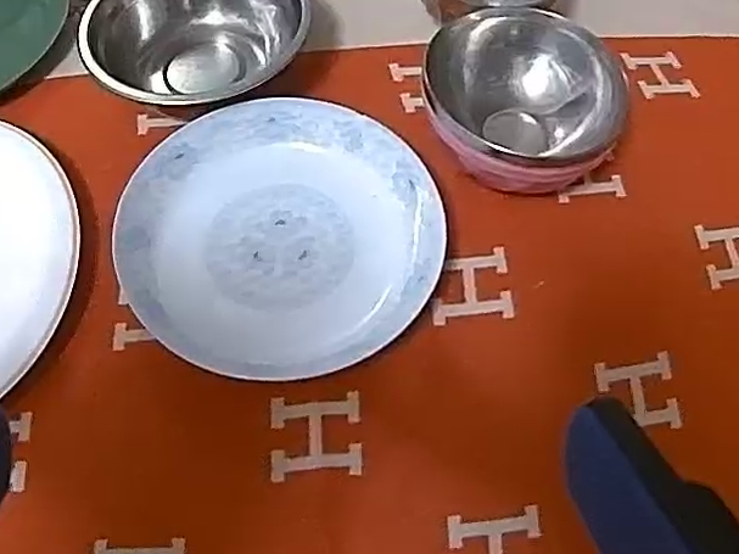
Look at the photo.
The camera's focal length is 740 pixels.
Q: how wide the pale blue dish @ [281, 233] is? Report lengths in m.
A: About 0.179m.
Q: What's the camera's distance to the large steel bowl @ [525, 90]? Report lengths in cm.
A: 42.9cm, roughly.
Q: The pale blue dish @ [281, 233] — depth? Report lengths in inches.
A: Maybe 16.5in.
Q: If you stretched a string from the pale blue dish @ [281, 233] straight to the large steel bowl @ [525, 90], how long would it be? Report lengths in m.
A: The distance is about 0.169m.
